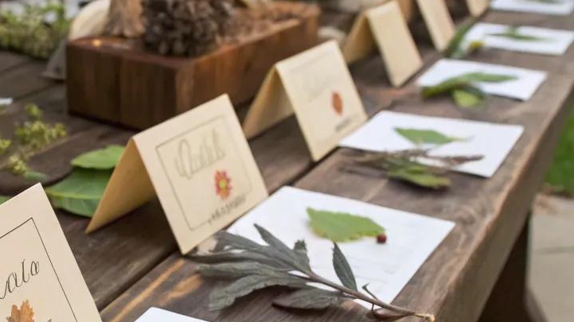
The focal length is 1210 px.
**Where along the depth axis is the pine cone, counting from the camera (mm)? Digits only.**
803

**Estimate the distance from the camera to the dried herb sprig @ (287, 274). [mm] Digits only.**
598

